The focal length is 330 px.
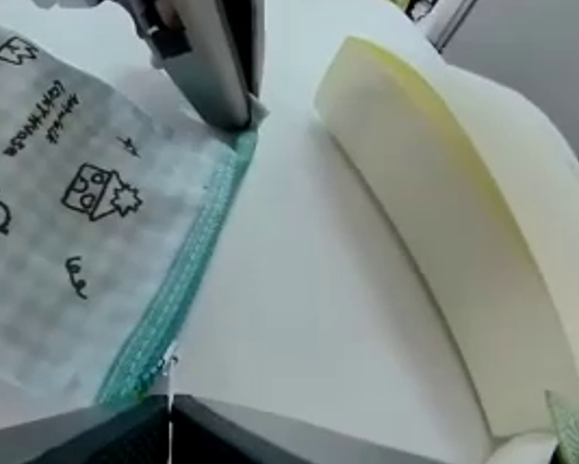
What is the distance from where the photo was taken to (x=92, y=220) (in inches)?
4.10

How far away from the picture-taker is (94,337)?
0.087m

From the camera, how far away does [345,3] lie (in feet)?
1.718

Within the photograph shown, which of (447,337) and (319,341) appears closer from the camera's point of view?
(319,341)

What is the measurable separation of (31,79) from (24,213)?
6.1 cm

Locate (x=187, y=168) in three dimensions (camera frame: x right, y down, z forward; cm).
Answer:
(-4.5, -3.0, 14.3)

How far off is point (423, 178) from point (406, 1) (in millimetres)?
4069

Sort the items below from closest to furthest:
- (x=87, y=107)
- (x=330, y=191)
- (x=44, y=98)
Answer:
(x=44, y=98) < (x=87, y=107) < (x=330, y=191)

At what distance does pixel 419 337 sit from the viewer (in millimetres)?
176

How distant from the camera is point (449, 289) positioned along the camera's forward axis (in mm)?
186

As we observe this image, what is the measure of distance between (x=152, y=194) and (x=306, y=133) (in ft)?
0.445

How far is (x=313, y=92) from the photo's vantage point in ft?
0.883

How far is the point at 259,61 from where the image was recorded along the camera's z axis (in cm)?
18.7

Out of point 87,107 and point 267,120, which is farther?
point 267,120

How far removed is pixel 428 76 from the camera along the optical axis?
19.0 cm

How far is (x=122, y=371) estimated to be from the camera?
3.71 inches

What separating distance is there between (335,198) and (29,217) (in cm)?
16.4

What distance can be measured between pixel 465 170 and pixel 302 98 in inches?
5.35

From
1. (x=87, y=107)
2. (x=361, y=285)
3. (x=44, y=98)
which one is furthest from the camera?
(x=361, y=285)

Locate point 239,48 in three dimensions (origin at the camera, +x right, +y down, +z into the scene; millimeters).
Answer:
(-23, -107, 177)

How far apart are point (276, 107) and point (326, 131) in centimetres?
4.0

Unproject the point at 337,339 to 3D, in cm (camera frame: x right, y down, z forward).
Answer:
(2.3, 4.8, 15.0)
